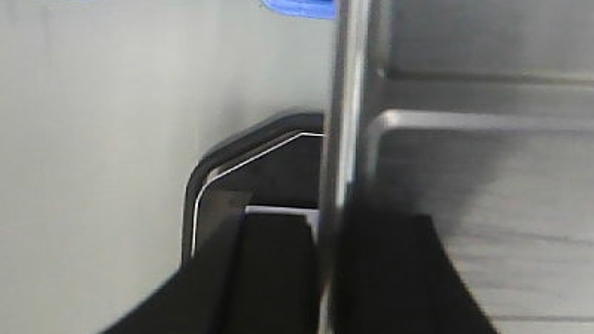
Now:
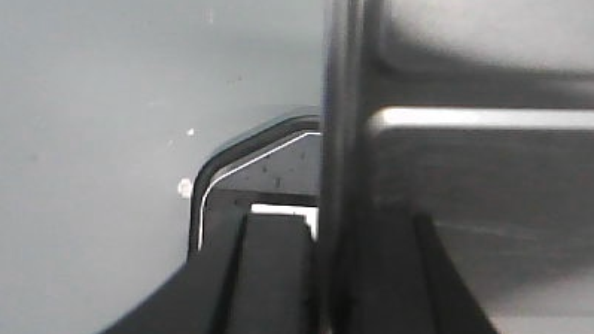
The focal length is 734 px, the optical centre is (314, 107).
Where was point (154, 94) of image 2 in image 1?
[148, 93]
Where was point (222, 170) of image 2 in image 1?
[217, 170]
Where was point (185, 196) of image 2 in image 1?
[180, 195]
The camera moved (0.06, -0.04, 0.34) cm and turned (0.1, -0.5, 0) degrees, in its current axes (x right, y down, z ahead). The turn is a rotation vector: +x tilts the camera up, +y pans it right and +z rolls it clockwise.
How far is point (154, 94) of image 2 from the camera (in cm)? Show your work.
Same point in image 1: (148, 93)
Lens distortion: small
With the camera's turn undone = (148, 93) rotated by (-0.1, 0.5, 0) degrees = (155, 94)
Shift in x = 155 - 154 = 1 px, too small to triangulate
Estimated depth: about 95.1 cm
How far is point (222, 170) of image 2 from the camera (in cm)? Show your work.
Same point in image 1: (217, 170)
Lens distortion: small
With the camera's turn undone = (217, 170) rotated by (-0.1, 0.5, 0) degrees = (223, 171)
Shift in x = 223 - 222 = 1 px, too small to triangulate
Estimated depth: about 82.0 cm
